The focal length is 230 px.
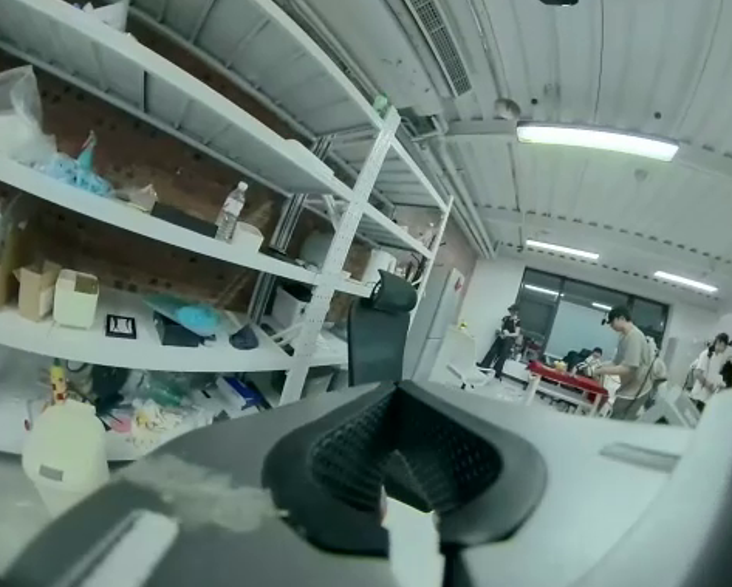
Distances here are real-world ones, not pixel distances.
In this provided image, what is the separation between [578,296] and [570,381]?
10.090 feet

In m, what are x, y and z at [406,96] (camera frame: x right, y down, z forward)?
(0.286, -1.502, 1.396)

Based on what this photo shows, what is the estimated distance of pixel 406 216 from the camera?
7.888 feet

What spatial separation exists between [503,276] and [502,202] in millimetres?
2021

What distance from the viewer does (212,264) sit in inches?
48.28

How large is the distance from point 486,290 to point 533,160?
3108mm

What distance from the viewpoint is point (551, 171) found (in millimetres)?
1790

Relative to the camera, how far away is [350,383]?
2.868 feet

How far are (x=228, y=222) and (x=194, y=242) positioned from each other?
0.536 feet

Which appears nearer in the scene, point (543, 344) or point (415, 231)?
point (415, 231)

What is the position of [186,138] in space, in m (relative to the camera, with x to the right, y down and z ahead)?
(-0.892, -0.710, 0.837)

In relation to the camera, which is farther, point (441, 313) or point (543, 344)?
point (543, 344)

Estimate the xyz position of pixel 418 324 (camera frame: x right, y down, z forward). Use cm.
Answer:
(55.7, 33.8, 245.6)

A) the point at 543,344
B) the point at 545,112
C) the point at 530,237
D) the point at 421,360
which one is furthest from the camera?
the point at 543,344

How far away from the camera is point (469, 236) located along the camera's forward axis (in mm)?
3718

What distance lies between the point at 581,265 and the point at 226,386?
566.9 centimetres

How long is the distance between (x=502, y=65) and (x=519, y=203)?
2.00 metres

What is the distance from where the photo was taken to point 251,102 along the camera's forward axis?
3.252ft

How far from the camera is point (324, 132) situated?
4.053 ft

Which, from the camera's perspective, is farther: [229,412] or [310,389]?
[310,389]

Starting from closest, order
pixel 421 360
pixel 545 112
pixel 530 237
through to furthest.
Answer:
pixel 545 112, pixel 421 360, pixel 530 237

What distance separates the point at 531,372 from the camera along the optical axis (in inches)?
79.85

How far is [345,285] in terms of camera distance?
117.4 cm
